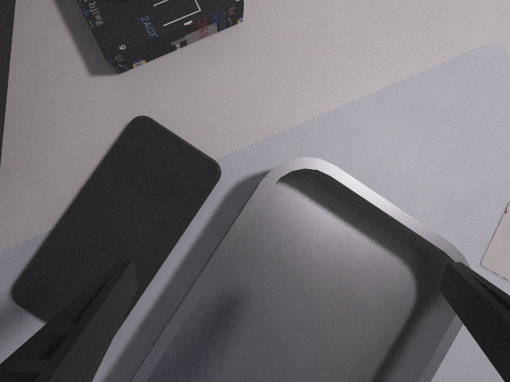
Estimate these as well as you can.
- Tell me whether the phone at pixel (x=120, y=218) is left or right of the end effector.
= left
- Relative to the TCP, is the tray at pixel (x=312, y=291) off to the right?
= Yes
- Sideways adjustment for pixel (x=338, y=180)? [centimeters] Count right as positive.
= +3.6
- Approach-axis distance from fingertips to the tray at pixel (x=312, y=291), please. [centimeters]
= 7.4
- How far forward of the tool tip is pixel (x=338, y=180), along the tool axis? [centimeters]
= 8.2
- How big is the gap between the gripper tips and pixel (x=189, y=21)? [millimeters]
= 163
